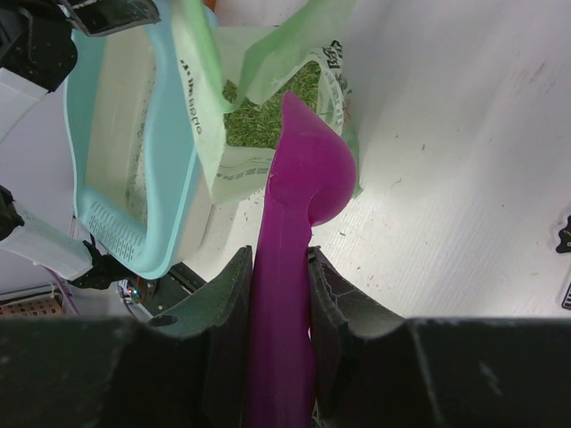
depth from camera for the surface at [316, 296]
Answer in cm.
9.7 cm
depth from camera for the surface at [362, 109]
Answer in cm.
46.5 cm
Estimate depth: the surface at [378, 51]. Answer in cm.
44.9 cm
